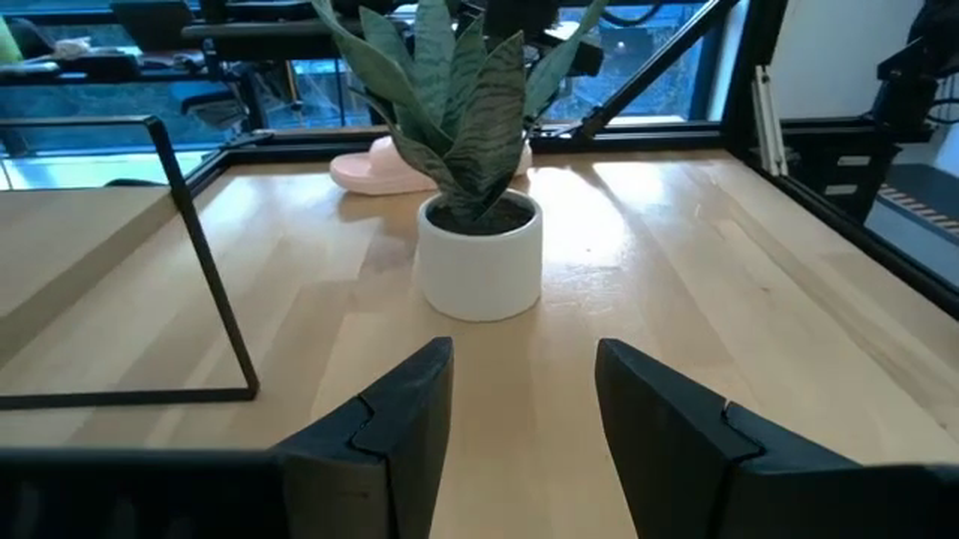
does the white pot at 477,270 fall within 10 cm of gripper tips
No.
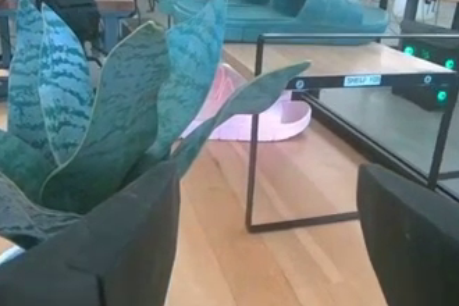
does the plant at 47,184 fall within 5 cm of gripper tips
No.
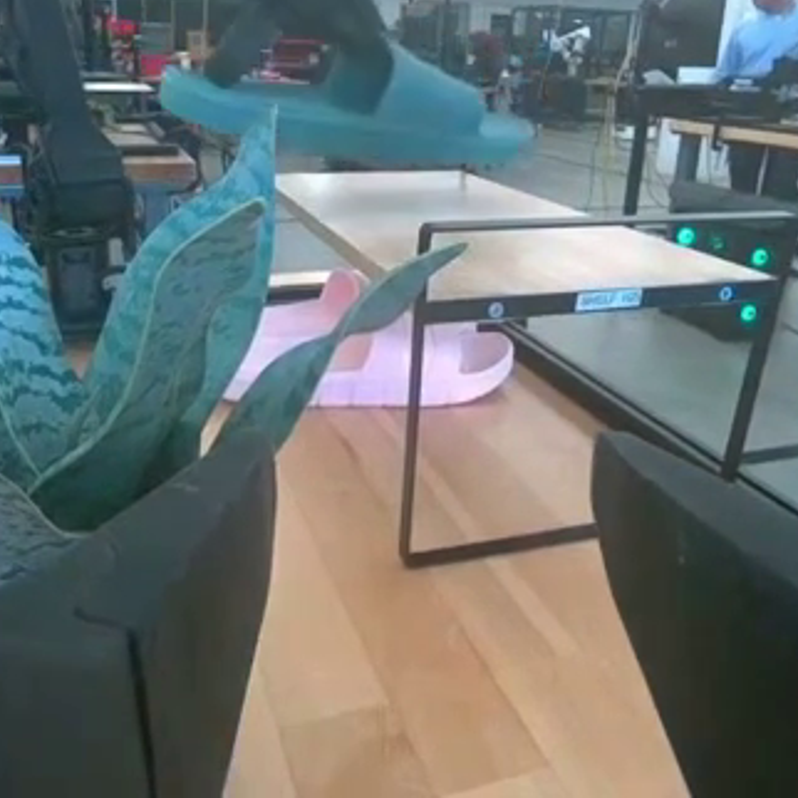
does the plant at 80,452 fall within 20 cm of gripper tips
Yes.
